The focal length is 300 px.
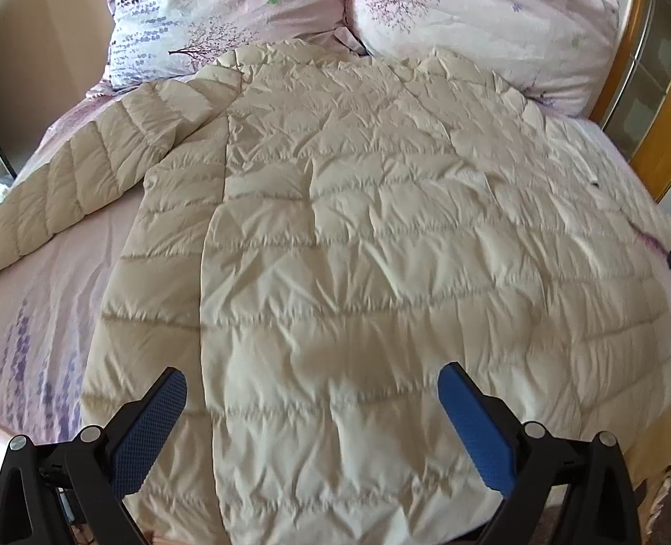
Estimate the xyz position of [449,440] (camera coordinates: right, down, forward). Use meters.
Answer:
(0.053, 0.075, 0.114)

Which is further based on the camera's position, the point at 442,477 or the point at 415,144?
the point at 415,144

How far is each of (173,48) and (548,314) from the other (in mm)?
555

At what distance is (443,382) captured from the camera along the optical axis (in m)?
0.102

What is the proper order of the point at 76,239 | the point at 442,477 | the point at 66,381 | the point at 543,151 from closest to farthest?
the point at 442,477
the point at 66,381
the point at 76,239
the point at 543,151

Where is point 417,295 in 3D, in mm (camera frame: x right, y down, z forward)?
(42, 11, 149)

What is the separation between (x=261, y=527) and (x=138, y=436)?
0.082 metres

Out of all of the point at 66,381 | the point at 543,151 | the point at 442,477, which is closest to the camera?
the point at 442,477

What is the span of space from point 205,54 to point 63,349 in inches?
17.18

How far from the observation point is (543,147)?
272 millimetres

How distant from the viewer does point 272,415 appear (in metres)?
0.119

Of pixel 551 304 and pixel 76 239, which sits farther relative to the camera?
pixel 76 239

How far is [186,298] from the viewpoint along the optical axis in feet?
0.471

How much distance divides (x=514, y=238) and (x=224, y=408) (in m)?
0.193

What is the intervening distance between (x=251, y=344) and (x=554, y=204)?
0.254 metres

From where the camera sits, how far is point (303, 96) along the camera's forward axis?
10.79 inches

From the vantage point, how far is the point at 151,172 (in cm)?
20.3

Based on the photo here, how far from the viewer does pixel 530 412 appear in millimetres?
119

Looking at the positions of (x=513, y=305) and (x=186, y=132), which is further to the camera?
(x=186, y=132)

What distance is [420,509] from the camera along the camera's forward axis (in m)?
0.100

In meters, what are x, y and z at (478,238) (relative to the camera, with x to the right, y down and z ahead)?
(0.087, -0.021, 0.168)

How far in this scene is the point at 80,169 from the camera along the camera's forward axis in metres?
0.210

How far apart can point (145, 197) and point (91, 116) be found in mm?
356
